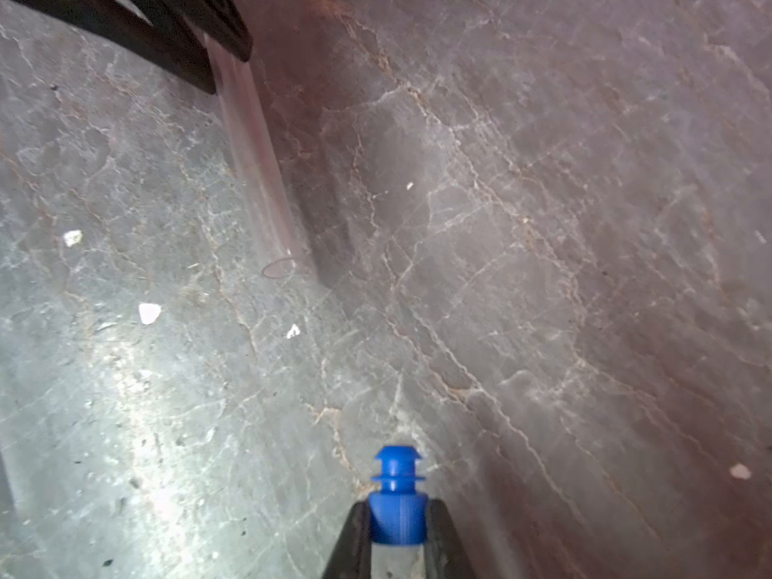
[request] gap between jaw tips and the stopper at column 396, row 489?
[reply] 1.3 centimetres
